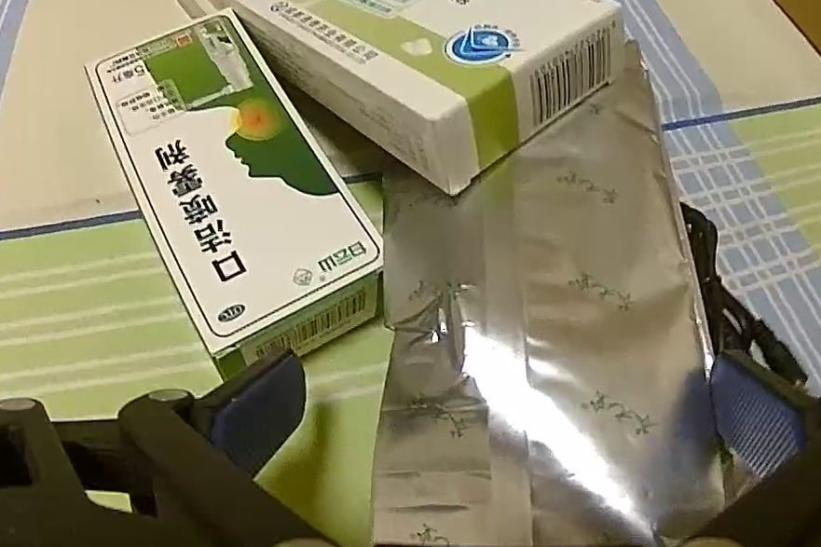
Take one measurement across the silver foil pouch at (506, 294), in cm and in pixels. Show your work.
Real size ≈ 7.6 cm
Edges: (385, 290), (701, 301)
Size in pixels = √((701 - 385)² + (301 - 290)²) = 316 px
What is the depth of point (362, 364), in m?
0.190
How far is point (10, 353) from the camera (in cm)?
16.4
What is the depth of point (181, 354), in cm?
17.9
